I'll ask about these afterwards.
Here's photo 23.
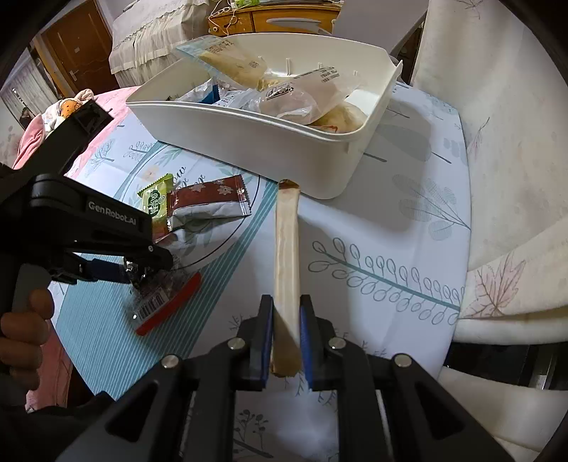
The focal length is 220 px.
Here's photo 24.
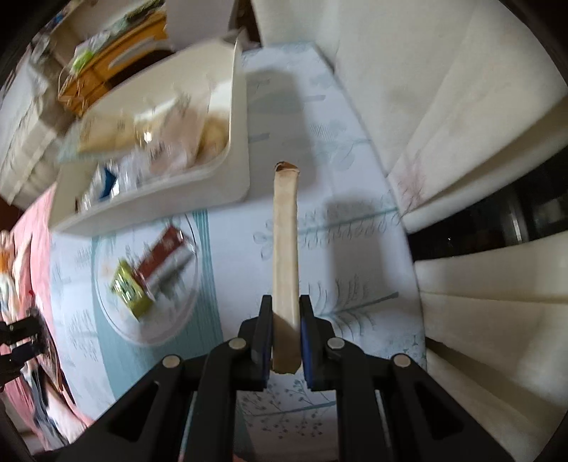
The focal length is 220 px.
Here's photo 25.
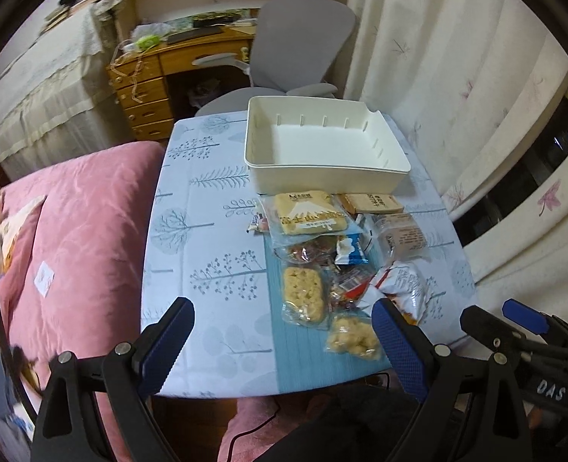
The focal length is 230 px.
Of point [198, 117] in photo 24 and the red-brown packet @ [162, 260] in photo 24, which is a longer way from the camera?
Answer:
the red-brown packet @ [162, 260] in photo 24
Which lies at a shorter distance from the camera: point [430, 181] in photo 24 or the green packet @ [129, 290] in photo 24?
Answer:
point [430, 181] in photo 24
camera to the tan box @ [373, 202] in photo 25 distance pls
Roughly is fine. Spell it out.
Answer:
seventeen inches
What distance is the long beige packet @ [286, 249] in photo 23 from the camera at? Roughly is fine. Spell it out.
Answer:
five inches
